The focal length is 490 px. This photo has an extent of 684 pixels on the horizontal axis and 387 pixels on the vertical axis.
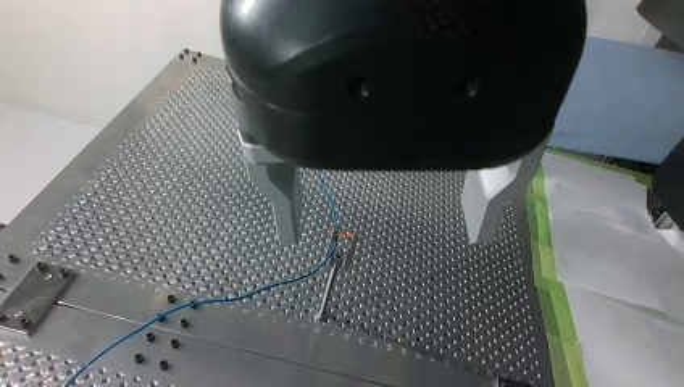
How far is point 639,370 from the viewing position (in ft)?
2.373

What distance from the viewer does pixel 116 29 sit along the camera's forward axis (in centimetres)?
165.7

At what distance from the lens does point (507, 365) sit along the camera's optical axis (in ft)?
2.230

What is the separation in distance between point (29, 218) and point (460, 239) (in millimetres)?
668

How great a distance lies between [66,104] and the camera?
6.240 feet

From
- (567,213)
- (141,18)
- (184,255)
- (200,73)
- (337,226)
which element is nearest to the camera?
(184,255)

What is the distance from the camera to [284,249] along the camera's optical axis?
2.475 ft

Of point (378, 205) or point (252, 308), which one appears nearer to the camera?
point (252, 308)

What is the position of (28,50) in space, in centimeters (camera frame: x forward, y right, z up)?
(176.4, -114.9, 56.9)

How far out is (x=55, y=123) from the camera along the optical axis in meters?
1.918

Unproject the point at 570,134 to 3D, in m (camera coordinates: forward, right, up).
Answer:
(1.189, 0.538, 0.179)

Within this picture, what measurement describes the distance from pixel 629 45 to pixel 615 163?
46.6 cm

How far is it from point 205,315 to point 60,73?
159.0 centimetres

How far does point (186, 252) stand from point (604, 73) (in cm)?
120.2

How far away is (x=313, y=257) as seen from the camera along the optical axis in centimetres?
75.3

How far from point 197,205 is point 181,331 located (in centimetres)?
23.2

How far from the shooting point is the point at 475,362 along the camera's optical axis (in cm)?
67.4

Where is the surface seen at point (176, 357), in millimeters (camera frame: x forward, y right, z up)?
(591, -205, -178)

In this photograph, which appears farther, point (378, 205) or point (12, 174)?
point (12, 174)

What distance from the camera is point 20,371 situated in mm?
540

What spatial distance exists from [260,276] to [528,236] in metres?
0.497

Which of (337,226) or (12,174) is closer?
(337,226)

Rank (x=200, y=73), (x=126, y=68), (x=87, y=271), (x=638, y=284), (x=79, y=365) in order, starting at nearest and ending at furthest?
(x=79, y=365) → (x=87, y=271) → (x=638, y=284) → (x=200, y=73) → (x=126, y=68)
